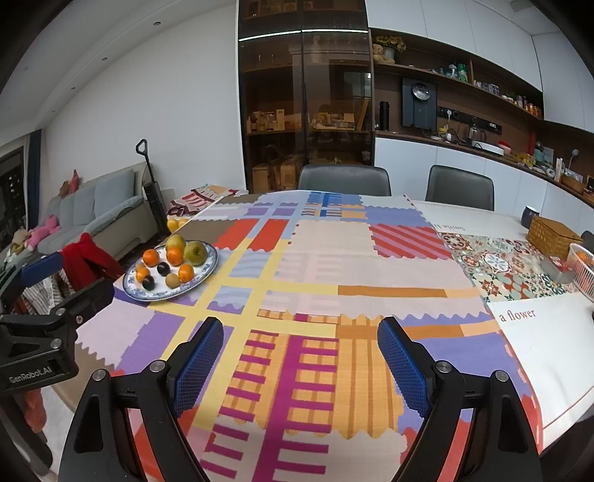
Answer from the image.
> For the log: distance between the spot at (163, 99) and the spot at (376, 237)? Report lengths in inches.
86.3 inches.
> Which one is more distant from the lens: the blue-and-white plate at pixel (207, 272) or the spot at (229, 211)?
The spot at (229, 211).
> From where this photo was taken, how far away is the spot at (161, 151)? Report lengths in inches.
67.2 inches.
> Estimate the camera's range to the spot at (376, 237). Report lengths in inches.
20.7 inches.
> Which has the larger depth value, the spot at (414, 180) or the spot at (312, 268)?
The spot at (414, 180).
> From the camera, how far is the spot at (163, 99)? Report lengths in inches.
56.9 inches.
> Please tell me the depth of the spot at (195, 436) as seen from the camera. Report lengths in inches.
6.4 inches.
